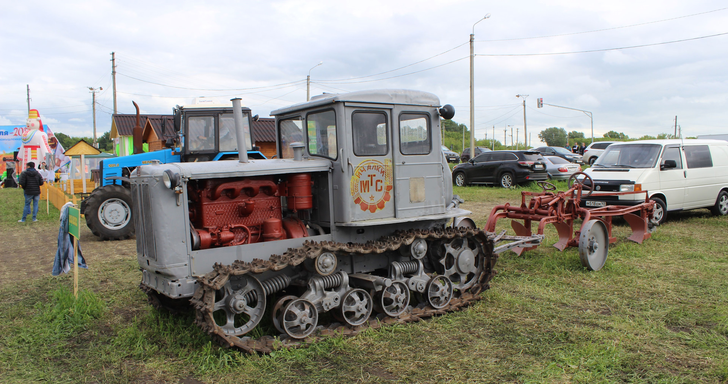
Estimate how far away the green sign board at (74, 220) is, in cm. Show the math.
Endpoints: (73, 206), (74, 236)
True size ≈ 37.1 cm
Size in pixels = √((74 − 73)² + (236 − 206)²) = 30 px
Focal length ≈ 490 px
Depth = focal length × true size / size in pixels = 490 × 37.1 / 30 = 606.0 cm
